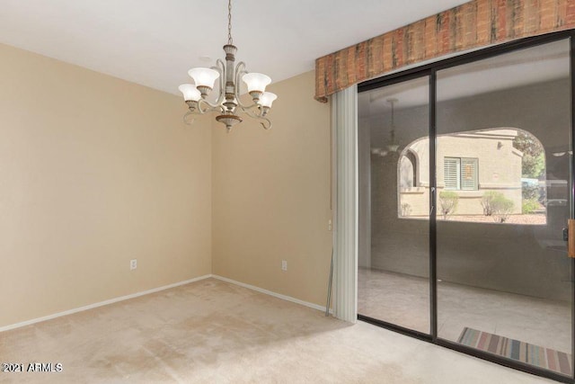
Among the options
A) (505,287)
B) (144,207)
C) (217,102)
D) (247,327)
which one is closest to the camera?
(217,102)

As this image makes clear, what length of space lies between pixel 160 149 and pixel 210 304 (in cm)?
217

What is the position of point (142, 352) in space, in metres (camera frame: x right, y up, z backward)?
(-1.20, -1.33, -2.49)

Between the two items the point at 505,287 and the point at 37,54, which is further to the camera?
the point at 37,54

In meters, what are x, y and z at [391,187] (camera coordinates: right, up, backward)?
(1.04, 0.05, -3.02)

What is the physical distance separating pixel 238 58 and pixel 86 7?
52.6 inches

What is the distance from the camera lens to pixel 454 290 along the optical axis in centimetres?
264

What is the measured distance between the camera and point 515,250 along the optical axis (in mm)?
2365

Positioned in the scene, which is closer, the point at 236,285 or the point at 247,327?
the point at 247,327

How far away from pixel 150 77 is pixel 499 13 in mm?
3565

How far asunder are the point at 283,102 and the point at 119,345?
10.1 ft

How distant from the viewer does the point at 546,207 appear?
7.29ft

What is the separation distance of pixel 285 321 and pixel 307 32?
280cm

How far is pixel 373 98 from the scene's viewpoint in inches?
125

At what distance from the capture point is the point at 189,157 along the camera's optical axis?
176 inches

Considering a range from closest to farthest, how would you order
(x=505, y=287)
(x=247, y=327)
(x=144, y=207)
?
(x=505, y=287)
(x=247, y=327)
(x=144, y=207)

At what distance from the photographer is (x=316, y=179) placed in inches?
137

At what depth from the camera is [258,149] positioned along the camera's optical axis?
13.5ft

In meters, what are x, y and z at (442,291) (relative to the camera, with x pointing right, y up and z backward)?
(1.39, -0.90, -2.69)

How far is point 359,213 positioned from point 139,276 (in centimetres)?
291

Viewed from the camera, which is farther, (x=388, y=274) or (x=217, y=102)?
(x=388, y=274)

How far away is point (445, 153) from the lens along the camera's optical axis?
2.69m

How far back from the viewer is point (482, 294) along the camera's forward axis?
2527 mm
